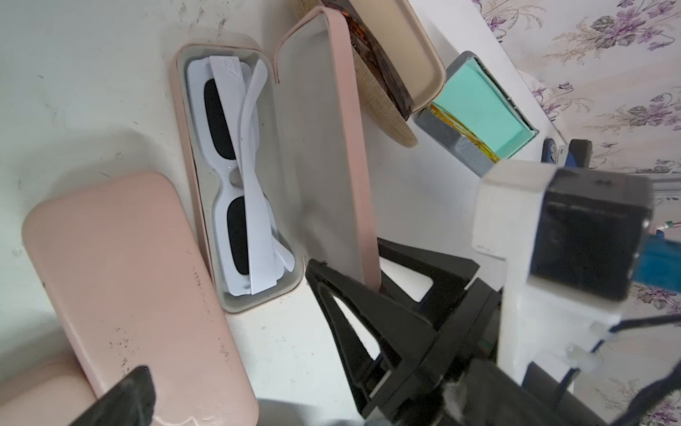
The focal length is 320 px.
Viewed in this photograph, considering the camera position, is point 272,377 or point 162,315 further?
point 272,377

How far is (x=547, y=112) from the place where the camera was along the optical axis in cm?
63.0

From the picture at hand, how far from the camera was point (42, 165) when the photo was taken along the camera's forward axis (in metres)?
0.157

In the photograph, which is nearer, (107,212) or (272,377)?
(107,212)

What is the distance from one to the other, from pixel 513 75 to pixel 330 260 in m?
0.457

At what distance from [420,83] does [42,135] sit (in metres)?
0.281

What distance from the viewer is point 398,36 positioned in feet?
0.896

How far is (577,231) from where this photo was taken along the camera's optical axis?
0.113 metres

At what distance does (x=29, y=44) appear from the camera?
15.3cm

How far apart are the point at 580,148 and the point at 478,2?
0.273 metres

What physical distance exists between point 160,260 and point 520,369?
0.567 ft

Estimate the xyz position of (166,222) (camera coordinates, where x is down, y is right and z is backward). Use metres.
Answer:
(0.005, -0.098, -0.174)

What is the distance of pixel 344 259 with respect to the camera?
20.7 cm

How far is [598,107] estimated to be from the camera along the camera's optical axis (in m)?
0.602

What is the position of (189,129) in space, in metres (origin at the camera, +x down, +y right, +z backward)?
(-0.050, -0.097, -0.197)

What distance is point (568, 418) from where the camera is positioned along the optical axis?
0.154 meters

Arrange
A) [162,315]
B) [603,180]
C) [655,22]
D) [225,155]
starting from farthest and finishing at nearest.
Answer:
[655,22], [225,155], [162,315], [603,180]

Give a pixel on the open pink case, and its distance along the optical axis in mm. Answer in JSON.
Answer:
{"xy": [260, 300], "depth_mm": 227}
